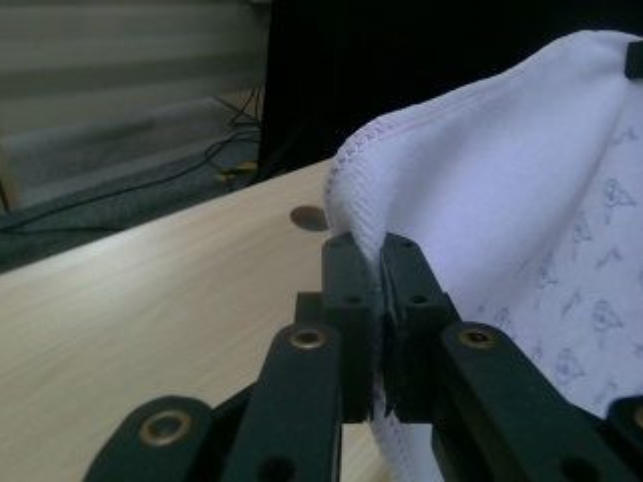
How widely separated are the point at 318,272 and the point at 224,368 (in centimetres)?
13.9

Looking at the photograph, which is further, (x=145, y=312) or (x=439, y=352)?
(x=145, y=312)

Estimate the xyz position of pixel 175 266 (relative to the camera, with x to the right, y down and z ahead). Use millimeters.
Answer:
(-132, 23, 395)

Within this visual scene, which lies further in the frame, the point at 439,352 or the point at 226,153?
the point at 226,153

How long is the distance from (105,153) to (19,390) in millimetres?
1604

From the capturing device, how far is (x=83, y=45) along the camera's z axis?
1.275 metres

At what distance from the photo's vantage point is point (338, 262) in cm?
9.3

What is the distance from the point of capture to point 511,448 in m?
0.047

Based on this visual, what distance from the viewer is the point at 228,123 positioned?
6.892ft

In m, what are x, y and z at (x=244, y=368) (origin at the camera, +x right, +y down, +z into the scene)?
(-0.058, 0.095, 0.325)

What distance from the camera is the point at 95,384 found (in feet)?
0.967

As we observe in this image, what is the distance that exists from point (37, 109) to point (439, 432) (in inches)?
59.83

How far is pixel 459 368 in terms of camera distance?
6.2 cm

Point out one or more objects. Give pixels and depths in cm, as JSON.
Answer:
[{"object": "stitched hem", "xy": [372, 242], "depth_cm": 10.3}]

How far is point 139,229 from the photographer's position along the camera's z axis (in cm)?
42.4

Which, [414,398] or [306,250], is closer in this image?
[414,398]

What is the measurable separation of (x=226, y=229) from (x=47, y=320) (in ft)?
0.580

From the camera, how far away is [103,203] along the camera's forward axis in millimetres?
1457
